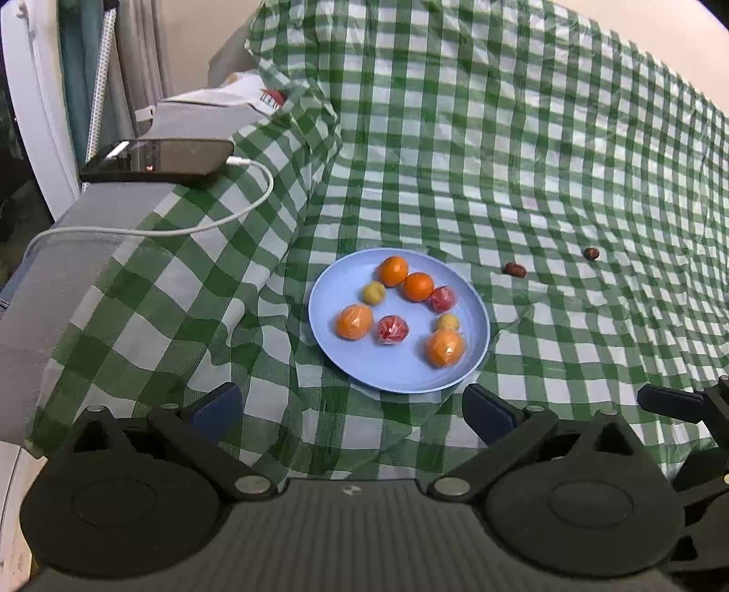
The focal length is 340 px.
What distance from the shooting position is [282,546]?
0.043 meters

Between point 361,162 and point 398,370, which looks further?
point 361,162

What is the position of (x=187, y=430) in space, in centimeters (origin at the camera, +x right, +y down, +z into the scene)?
(-4.4, 3.4, 7.8)

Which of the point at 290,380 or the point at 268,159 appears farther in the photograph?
the point at 268,159

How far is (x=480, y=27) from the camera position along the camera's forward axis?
44.6 cm

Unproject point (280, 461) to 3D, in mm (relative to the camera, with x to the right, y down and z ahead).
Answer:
(-55, 120, 234)

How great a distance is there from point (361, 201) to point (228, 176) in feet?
0.878

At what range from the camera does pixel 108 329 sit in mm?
170

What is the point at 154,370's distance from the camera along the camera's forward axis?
0.179 meters

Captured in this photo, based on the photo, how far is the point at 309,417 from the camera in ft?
0.922

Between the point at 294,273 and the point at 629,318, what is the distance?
1.677ft

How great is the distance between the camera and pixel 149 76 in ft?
2.009

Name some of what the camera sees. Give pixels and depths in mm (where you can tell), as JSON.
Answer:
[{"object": "white cable", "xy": [190, 231]}, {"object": "grey armrest", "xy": [68, 255], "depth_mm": 182}, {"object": "green-and-white checked cloth", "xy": [455, 150], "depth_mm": 575}, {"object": "black phone", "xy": [159, 160], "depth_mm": 265}, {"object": "light blue plate", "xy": [396, 378], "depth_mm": 326}]

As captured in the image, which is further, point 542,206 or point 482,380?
point 542,206

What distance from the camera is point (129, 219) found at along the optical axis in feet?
0.721

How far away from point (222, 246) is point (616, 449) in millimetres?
299

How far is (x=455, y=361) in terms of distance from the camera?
1.085 ft

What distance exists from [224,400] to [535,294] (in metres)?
0.432
